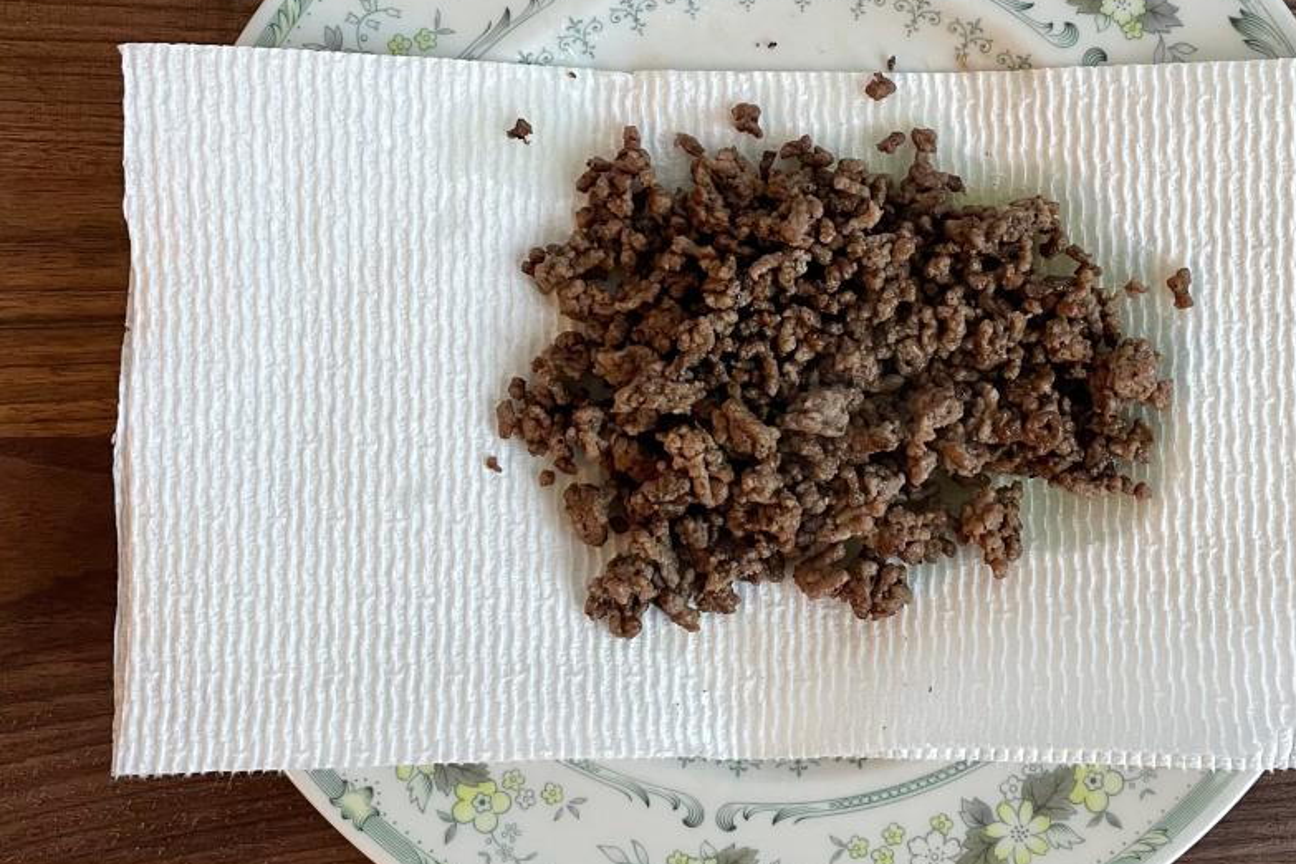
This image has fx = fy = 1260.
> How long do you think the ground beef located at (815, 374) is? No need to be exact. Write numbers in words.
Fourteen centimetres.
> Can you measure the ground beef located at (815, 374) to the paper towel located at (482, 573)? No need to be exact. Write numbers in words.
Eight centimetres.
